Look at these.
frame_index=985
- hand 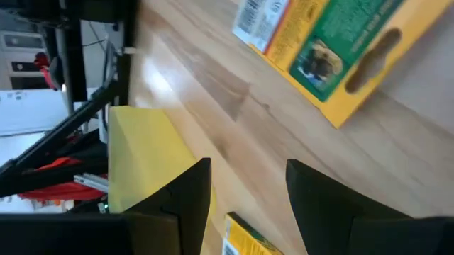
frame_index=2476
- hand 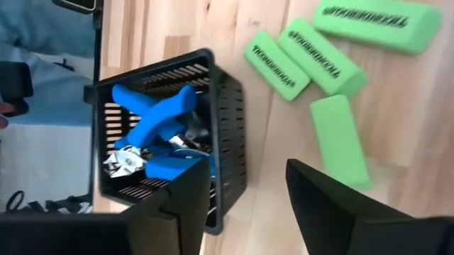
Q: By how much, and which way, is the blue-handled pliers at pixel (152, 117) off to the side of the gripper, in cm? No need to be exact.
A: left: 6
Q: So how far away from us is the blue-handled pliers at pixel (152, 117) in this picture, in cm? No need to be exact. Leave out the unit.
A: 16
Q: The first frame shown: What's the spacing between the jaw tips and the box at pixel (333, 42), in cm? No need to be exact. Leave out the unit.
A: 8
